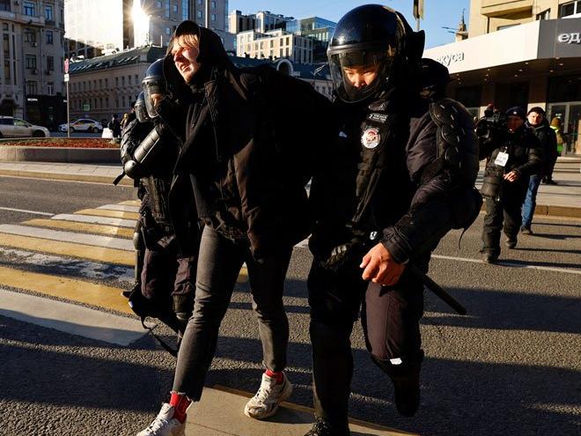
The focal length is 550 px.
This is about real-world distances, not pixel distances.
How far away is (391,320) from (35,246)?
5178 mm

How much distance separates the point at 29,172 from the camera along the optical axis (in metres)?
14.1

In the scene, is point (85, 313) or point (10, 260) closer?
point (85, 313)

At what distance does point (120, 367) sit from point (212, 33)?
1966 mm

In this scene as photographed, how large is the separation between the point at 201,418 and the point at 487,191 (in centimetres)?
482

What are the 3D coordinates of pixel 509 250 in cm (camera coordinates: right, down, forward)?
(265, 40, 672)

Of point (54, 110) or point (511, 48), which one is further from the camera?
point (54, 110)

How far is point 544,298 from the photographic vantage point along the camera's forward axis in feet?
15.8

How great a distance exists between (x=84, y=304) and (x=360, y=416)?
2.50 m

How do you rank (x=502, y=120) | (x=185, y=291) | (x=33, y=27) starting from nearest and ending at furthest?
(x=185, y=291) < (x=502, y=120) < (x=33, y=27)

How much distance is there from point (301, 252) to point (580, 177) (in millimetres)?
12238

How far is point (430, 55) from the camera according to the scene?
26520 mm

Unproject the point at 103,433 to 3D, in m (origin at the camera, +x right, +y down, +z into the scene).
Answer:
(-0.86, 0.99, 2.50)

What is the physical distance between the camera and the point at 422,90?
208cm

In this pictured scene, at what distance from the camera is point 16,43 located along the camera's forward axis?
66418 millimetres

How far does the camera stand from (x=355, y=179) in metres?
2.15

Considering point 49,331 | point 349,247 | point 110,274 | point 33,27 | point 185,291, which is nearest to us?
point 349,247

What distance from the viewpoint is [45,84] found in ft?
228

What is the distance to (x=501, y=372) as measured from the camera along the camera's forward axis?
3.28m

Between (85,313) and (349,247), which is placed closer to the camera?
(349,247)

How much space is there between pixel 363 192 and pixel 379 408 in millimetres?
1292

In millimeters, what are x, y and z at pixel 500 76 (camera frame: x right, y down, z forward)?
(9722, -6571, 25686)

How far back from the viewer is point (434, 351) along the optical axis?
356cm
